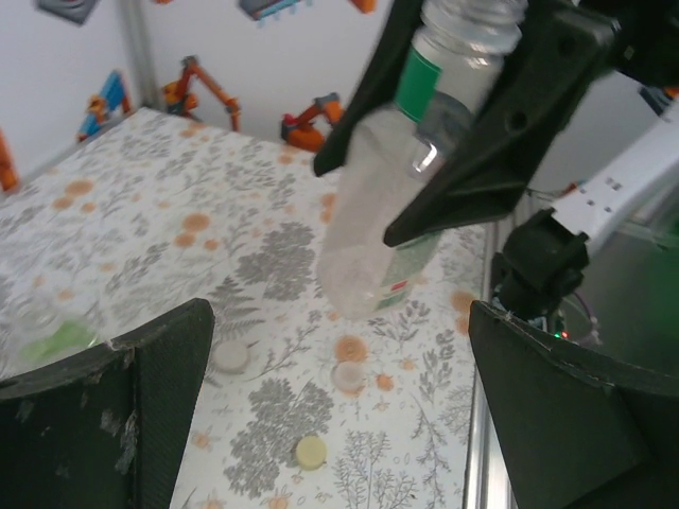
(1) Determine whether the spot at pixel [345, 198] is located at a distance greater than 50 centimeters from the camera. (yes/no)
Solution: no
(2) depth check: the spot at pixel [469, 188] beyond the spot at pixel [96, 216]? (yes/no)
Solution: no
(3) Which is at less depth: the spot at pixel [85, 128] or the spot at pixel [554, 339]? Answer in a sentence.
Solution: When the spot at pixel [85, 128] and the spot at pixel [554, 339] are compared by distance to the camera, the closer is the spot at pixel [554, 339].
